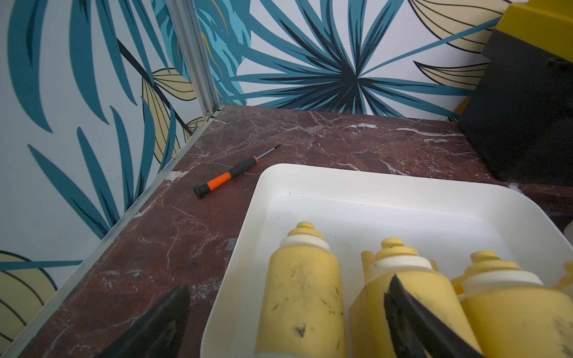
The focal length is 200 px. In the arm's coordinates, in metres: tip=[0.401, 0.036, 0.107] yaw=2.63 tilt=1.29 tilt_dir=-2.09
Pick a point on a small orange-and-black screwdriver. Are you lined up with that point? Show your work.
Small orange-and-black screwdriver: at (203, 189)
Going straight down, the gripper lands at: (286, 298)
Error right in the image ~ -0.104 m
Error up in the image ~ 0.144 m
Image right, in the arm's axes = (cos(yaw), sin(yaw)) = (cos(2.63), sin(2.63)) = (-0.872, 0.490)
Image up, in the arm's axes = (-sin(yaw), cos(yaw)) = (-0.490, -0.872)
Move = error right * image right + error up * image up = -0.104 * (-0.872, 0.490) + 0.144 * (-0.490, -0.872) = (0.020, -0.177) m
Goal = tip + move = (0.401, 0.036) + (0.020, -0.177) = (0.421, -0.141) m
Distance to move = sqrt(0.020**2 + (-0.177)**2) = 0.178 m
Lined up (within 0.02 m)? 0.178 >= 0.02, so no
